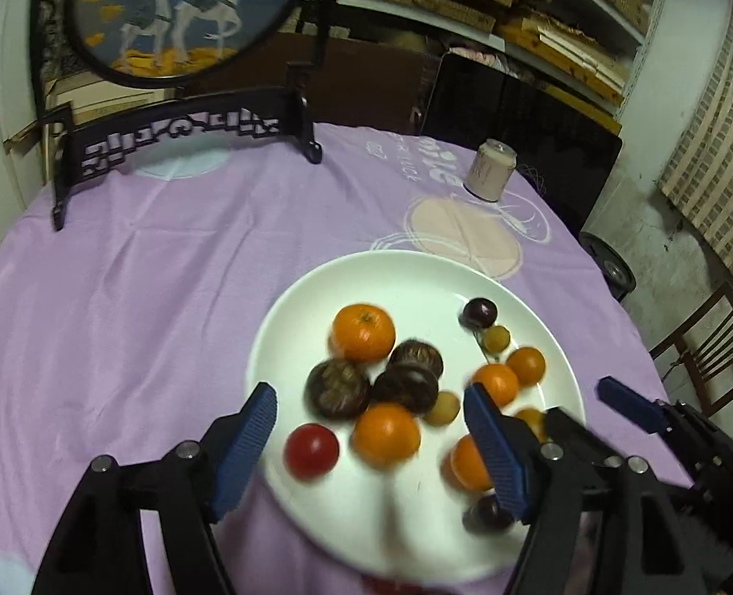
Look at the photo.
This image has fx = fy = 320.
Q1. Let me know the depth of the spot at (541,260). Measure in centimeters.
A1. about 39.2 cm

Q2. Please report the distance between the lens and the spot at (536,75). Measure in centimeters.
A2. about 99.0 cm

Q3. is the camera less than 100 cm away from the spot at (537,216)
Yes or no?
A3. yes

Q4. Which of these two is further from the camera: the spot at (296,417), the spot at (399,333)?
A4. the spot at (399,333)

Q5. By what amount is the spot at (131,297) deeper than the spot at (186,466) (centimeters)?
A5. about 15.4 cm

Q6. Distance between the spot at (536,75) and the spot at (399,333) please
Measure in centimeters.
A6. about 140.7 cm

